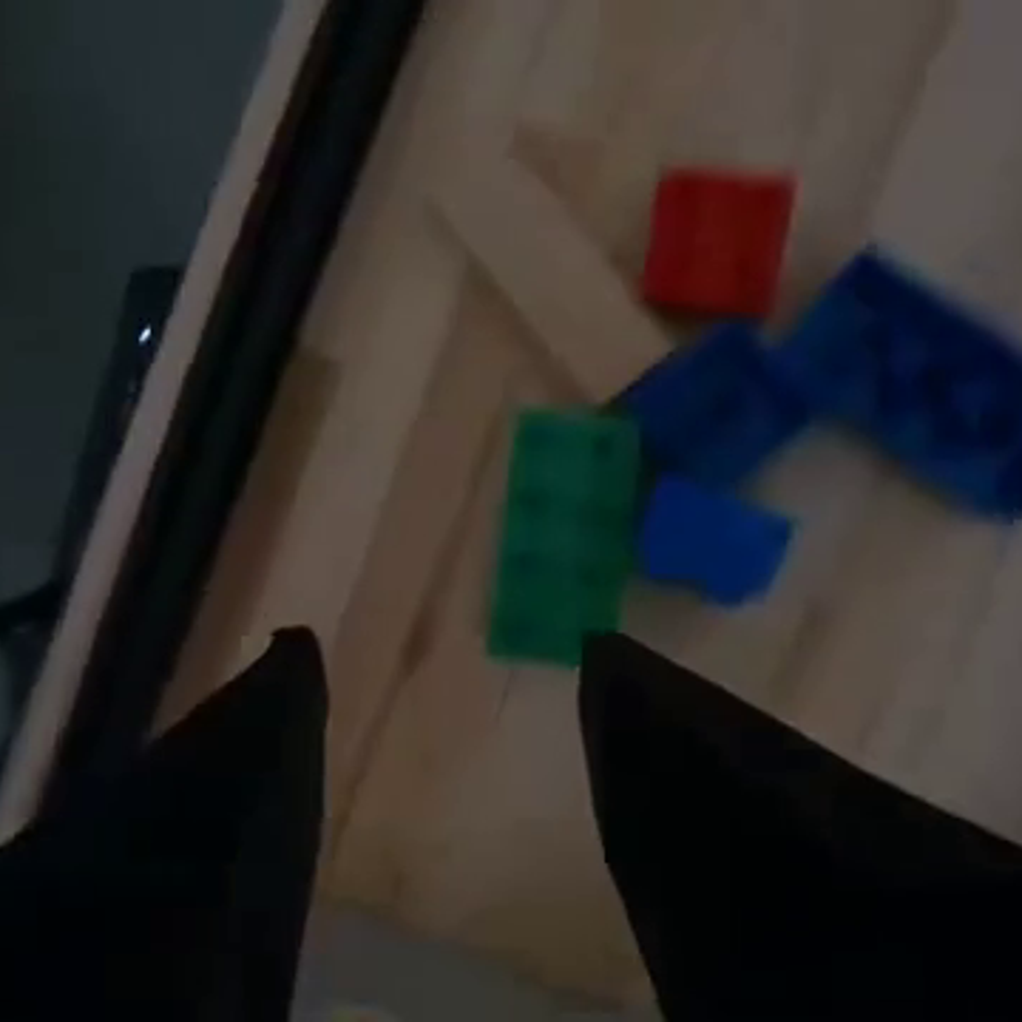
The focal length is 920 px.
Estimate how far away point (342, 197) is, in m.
0.259
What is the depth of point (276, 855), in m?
0.075
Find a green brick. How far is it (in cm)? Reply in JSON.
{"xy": [569, 532], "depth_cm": 22.6}
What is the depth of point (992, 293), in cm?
22.1
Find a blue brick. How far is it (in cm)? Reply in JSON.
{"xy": [946, 384], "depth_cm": 20.5}
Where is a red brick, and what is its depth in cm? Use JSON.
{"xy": [719, 239], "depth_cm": 21.8}
